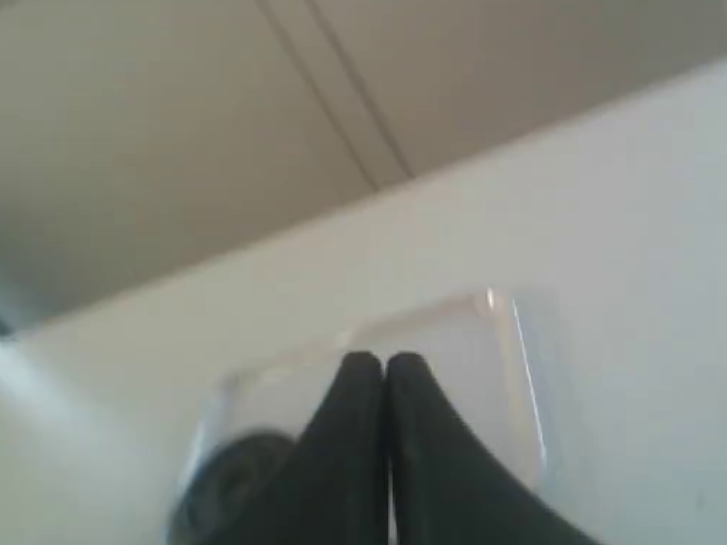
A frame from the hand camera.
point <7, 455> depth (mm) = 687
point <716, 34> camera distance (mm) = 918
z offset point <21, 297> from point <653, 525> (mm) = 1035
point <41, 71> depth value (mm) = 1101
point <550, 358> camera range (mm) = 490
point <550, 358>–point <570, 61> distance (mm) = 614
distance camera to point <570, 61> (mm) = 970
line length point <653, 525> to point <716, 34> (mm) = 771
